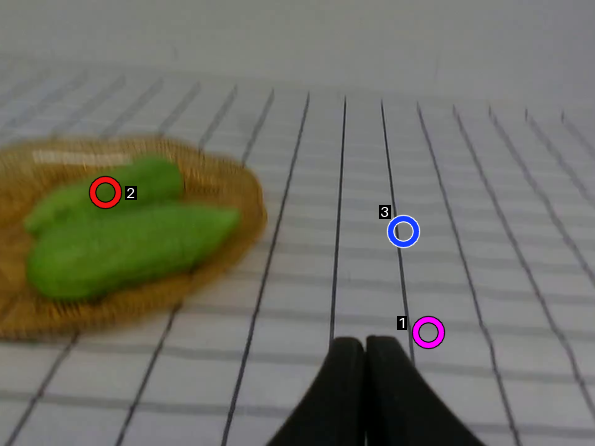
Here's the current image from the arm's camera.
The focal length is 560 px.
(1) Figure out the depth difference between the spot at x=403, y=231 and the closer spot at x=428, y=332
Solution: 4.0 inches
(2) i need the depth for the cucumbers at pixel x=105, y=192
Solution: 15.3 inches
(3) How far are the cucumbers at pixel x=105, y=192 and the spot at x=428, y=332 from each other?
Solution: 9.1 inches
